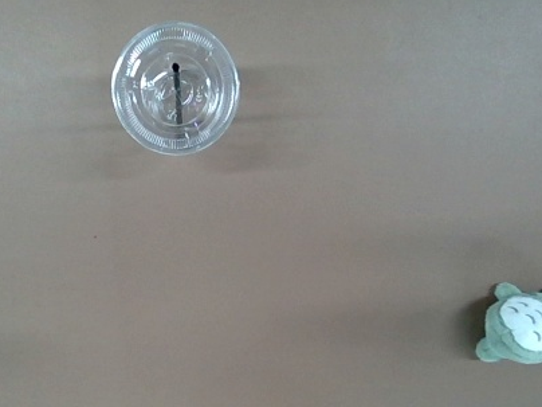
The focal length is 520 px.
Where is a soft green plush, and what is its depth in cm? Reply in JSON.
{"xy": [530, 328], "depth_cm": 53.6}
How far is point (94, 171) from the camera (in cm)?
55.7
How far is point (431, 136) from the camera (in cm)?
54.8
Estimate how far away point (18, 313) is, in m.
0.600
